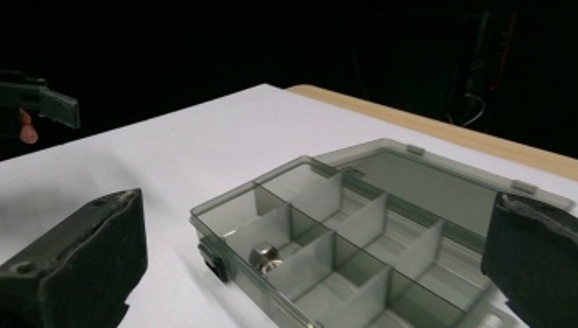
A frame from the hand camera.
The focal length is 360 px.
straight-line distance the point at x=140, y=251 to the point at x=358, y=195 (centimeters): 25.7
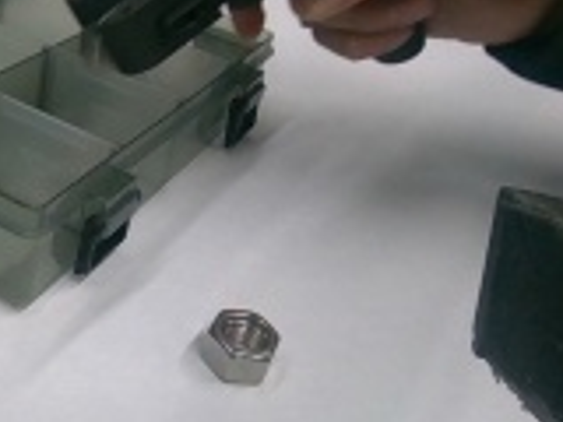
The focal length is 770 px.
straight-line distance the point at x=332, y=254 to the point at x=339, y=318 (centimeters): 3.6
